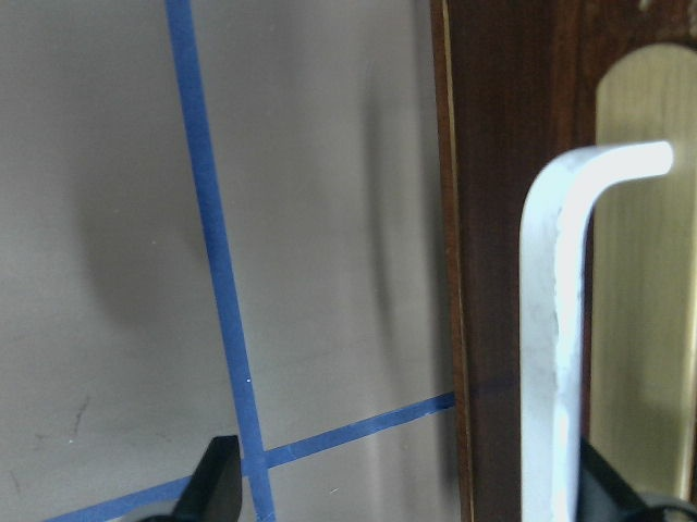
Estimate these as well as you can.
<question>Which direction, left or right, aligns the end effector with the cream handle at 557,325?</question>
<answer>right</answer>
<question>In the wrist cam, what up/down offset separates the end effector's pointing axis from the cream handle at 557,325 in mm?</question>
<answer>up by 46</answer>
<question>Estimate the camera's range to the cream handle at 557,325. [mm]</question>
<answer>125</answer>
